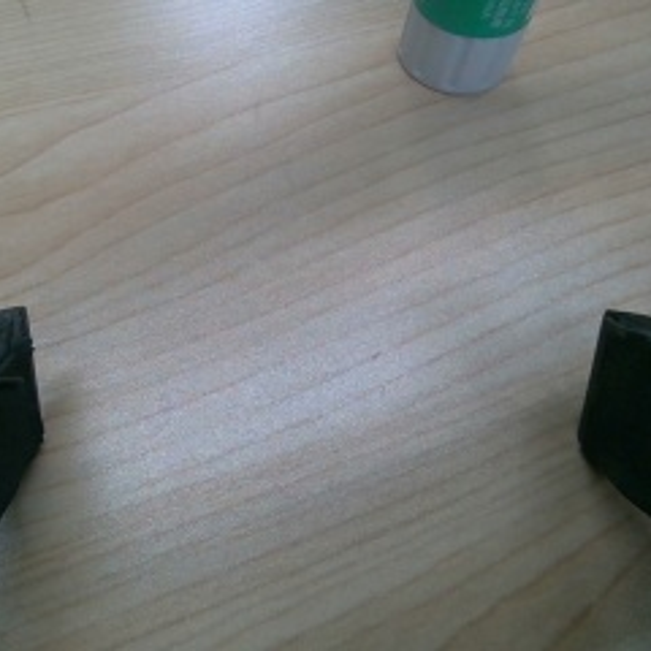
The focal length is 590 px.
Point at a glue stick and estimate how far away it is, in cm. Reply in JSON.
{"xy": [462, 33], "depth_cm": 11.7}
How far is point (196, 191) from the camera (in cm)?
11.9
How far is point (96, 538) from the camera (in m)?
0.091
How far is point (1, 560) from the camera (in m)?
0.090
